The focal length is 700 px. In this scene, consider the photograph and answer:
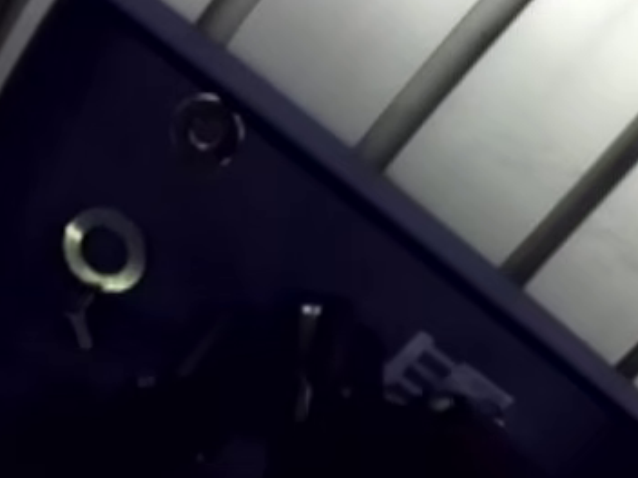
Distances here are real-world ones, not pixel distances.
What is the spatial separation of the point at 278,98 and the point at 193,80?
0.82 inches

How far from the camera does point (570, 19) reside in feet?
0.505

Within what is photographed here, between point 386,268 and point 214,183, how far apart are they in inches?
1.89

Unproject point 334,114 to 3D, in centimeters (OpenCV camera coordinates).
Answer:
(0.3, -3.0, 16.6)

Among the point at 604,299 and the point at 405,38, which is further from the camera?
the point at 604,299

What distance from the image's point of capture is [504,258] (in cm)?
17.7

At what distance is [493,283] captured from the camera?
0.549 ft

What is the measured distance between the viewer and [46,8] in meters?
0.159

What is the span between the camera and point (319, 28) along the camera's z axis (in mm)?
159

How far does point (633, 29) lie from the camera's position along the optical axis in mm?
153

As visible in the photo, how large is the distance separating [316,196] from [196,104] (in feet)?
0.121

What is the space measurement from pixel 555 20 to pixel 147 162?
10.5cm

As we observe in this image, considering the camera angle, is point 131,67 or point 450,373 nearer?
point 131,67

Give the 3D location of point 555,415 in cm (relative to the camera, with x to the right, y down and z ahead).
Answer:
(6.8, 5.1, 18.8)

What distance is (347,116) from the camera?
0.544 feet

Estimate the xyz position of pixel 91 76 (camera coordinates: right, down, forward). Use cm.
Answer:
(-5.6, -3.9, 16.0)

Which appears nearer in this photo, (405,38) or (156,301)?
(405,38)

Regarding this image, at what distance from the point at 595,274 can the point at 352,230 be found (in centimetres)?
6.8

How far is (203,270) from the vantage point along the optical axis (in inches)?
6.99

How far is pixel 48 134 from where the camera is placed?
0.165 meters

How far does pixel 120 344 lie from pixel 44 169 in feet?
0.172
